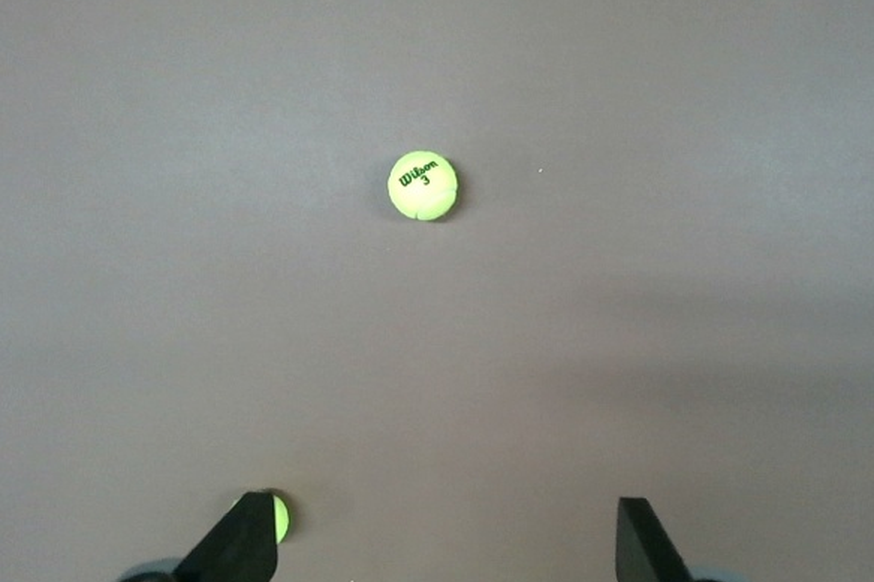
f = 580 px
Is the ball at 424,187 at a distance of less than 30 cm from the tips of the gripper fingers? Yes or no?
no
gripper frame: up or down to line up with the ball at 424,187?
up
